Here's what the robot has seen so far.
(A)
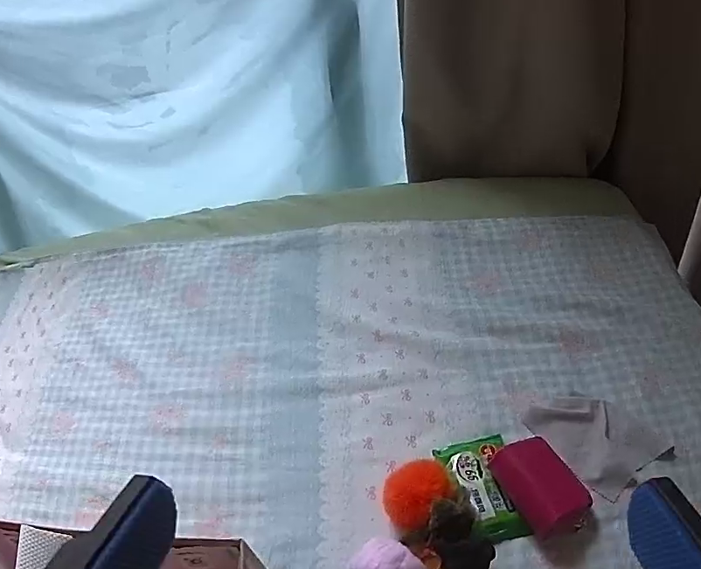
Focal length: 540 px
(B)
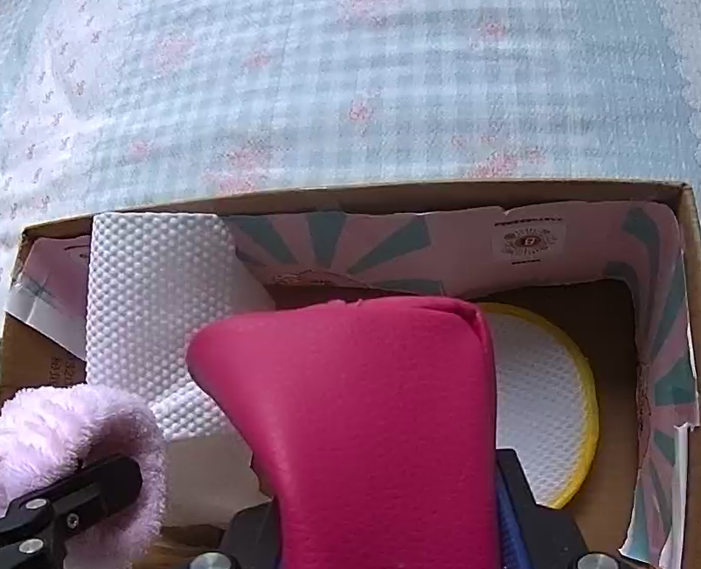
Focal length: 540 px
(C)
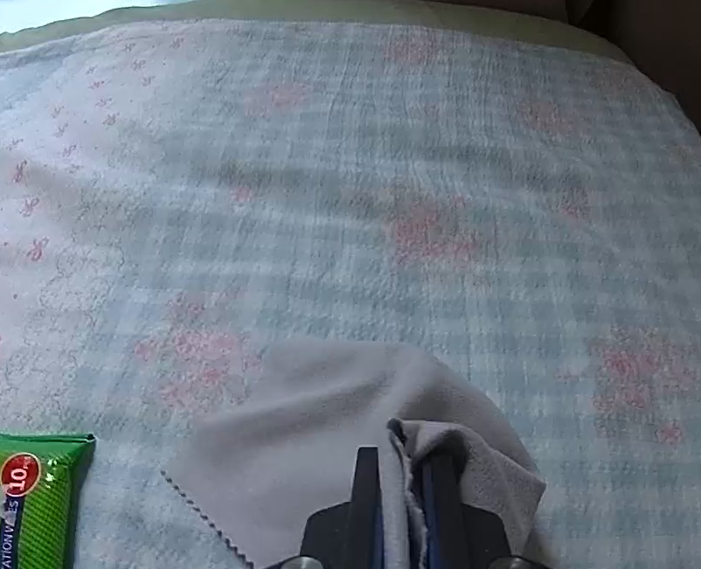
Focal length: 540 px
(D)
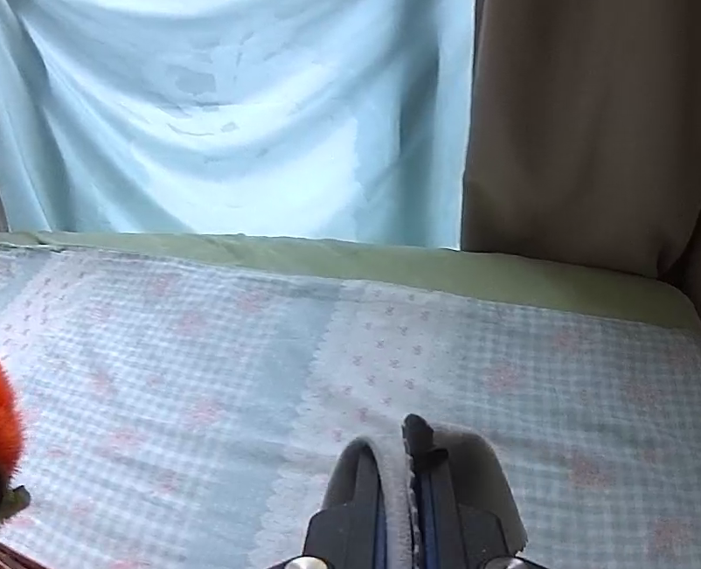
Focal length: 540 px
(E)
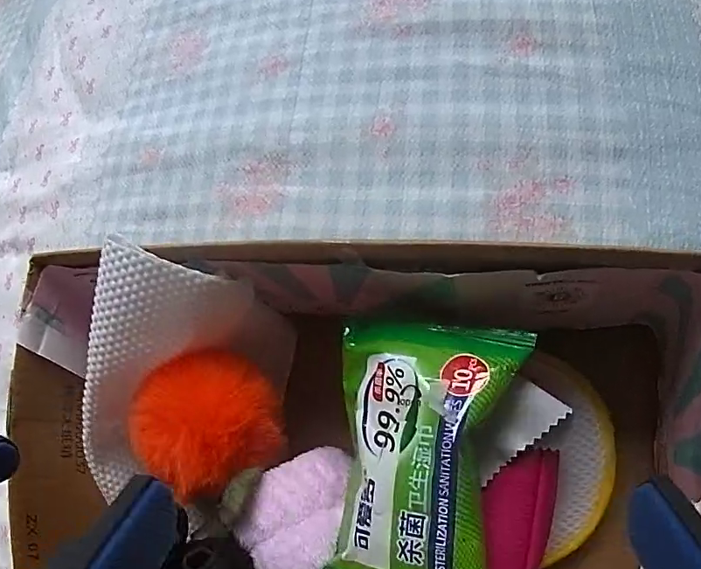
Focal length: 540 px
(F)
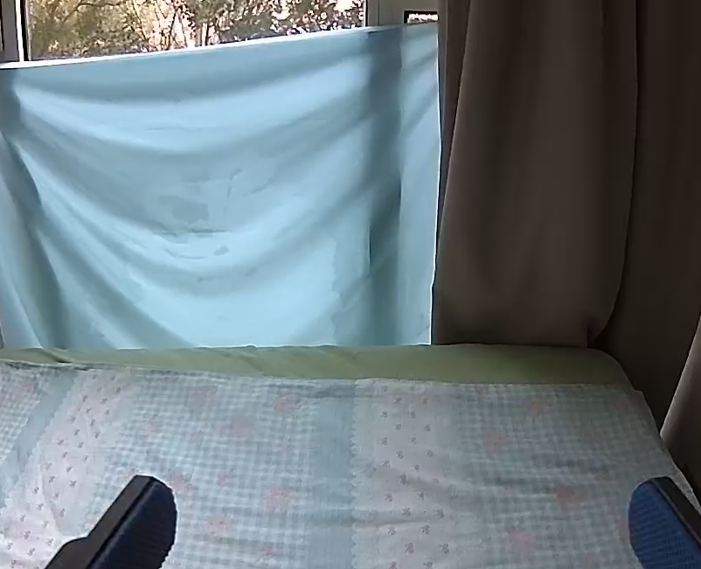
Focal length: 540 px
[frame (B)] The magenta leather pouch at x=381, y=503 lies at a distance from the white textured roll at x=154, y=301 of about 161 mm.
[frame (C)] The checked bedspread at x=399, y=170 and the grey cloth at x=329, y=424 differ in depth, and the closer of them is the grey cloth.
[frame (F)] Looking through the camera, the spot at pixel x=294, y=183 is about 1179 mm away.
